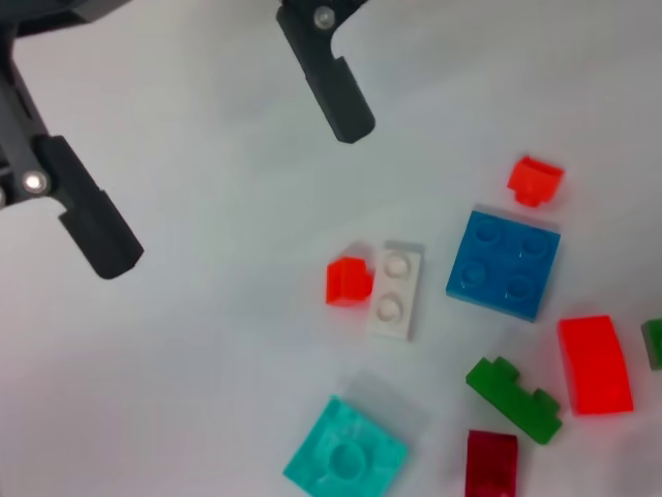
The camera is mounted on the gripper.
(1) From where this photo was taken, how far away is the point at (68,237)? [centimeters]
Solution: roughly 26.9 centimeters
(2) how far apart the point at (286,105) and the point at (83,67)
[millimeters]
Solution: roughly 102 millimeters
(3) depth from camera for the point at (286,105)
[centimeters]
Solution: roughly 26.2 centimeters
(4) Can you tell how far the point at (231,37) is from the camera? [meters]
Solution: roughly 0.276 meters
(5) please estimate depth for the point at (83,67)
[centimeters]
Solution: roughly 29.0 centimeters
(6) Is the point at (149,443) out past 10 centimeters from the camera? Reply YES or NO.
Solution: YES
